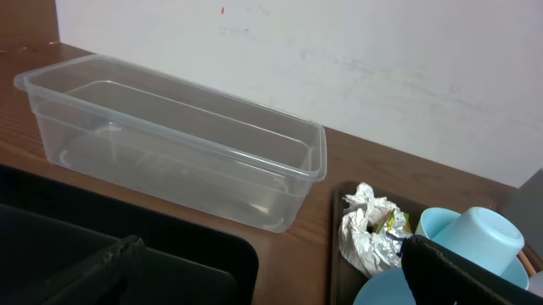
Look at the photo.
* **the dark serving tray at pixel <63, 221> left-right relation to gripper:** left
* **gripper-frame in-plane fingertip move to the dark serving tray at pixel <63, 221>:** left: 19.7 cm, down: 9.9 cm
